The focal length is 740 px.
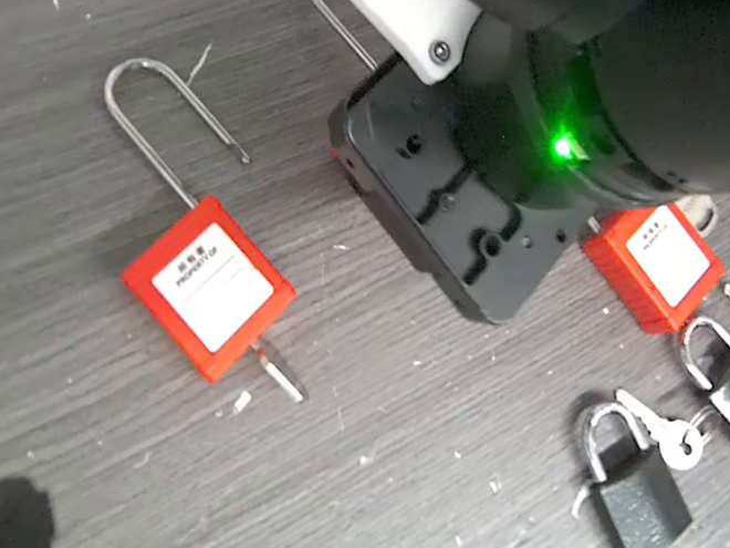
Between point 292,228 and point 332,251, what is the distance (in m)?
0.017

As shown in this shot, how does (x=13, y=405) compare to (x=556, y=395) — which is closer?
(x=13, y=405)

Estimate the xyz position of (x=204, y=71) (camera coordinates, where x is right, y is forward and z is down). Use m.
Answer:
(-0.063, 0.287, -0.076)

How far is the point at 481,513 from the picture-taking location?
29.4 centimetres

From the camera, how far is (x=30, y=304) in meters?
0.262

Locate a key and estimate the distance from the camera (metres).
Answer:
[281,375], 0.278 metres

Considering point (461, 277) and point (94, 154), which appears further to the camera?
point (94, 154)

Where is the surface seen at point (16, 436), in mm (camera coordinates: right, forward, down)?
(-110, 258, 45)

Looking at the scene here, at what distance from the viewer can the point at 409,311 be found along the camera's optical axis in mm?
296

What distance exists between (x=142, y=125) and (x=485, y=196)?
0.476ft

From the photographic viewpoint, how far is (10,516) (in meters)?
0.100

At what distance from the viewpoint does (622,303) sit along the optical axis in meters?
0.321

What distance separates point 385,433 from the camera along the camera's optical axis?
288mm

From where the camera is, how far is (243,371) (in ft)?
0.913

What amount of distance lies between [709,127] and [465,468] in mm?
191

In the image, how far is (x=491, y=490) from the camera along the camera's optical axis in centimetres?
29.6

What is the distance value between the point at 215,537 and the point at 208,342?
0.198 feet
